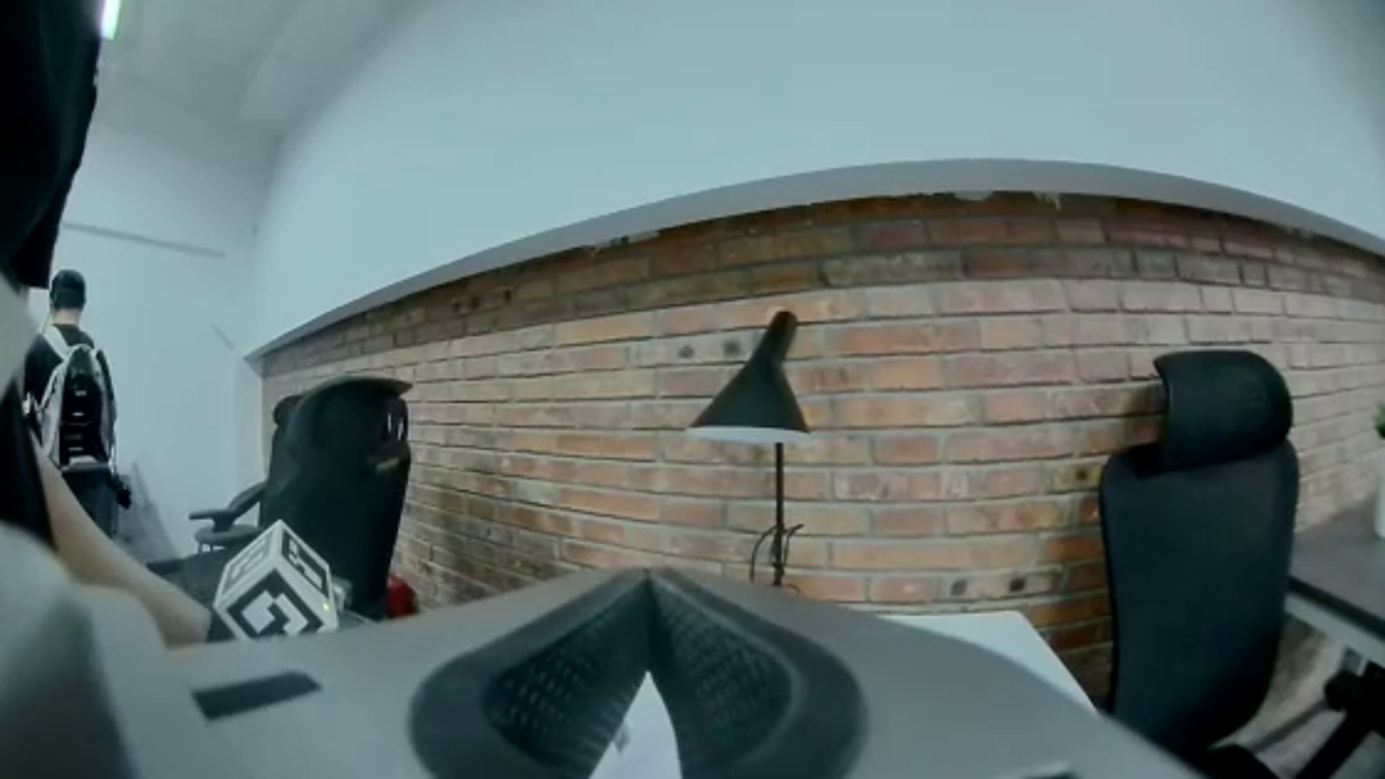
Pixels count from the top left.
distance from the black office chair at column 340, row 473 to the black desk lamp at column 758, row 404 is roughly twenty-nine inches
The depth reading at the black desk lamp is sixteen inches.
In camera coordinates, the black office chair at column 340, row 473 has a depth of twenty-three inches.
